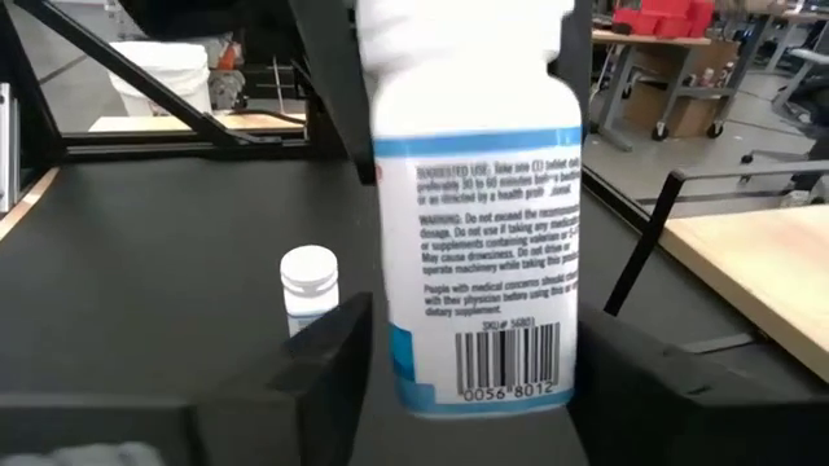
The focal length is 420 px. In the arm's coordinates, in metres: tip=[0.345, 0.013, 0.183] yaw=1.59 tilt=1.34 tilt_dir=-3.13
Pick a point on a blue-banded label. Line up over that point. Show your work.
Blue-banded label: pixel (479, 259)
Where the gripper would land: (457, 306)
Error right in the picture ~ 0.001 m
Error up in the picture ~ -0.018 m (measured in the arm's xy plane; from this camera angle, the point appears above the landing spot)
Picture right, in the arm's axes = (cos(yaw), sin(yaw)) = (cos(1.59), sin(1.59)) = (-0.019, 1.000)
Picture up, in the arm's axes = (-sin(yaw), cos(yaw)) = (-1.000, -0.019)
Move = error right * picture right + error up * picture up = 0.001 * (-0.019, 1.000) + (-0.018) * (-1.000, -0.019) = (0.018, 0.001) m
Goal = tip + move = (0.345, 0.013) + (0.018, 0.001) = (0.363, 0.014) m
Distance to move = sqrt(0.018**2 + 0.001**2) = 0.018 m
Lined up before moving (within 0.02 m)? 0.018 < 0.02, so yes
